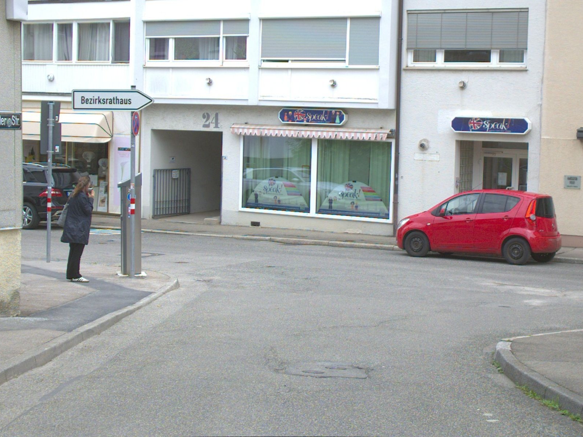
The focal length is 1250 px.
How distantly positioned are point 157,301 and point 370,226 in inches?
605

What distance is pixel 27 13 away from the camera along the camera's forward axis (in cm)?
1336

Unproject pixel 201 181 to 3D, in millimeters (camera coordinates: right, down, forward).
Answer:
(-2735, -1108, 37855)

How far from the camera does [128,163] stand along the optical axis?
36.8 meters

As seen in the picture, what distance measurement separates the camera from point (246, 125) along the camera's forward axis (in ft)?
113

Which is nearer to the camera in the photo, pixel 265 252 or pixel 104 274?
pixel 104 274

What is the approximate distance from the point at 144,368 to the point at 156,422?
306 cm

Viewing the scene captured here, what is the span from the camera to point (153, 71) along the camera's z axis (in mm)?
35646

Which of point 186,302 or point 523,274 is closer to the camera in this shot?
point 186,302

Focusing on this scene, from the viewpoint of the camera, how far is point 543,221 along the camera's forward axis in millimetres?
26465

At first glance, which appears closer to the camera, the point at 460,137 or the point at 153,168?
the point at 460,137

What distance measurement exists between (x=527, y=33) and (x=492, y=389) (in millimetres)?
20185

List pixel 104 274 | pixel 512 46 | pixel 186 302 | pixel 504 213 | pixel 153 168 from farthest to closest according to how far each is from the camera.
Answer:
pixel 153 168 → pixel 512 46 → pixel 504 213 → pixel 104 274 → pixel 186 302

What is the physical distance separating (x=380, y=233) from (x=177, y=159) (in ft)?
24.5

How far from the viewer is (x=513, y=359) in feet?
41.5

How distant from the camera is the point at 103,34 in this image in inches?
1466

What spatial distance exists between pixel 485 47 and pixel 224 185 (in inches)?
442

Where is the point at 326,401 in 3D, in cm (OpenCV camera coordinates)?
(28, 143, 984)

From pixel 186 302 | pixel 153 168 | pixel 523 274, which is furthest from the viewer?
pixel 153 168

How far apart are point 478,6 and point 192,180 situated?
36.1ft

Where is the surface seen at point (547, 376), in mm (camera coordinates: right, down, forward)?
(2330, 1424, 11394)

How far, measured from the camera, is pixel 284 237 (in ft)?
107

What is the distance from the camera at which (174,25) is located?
1382 inches
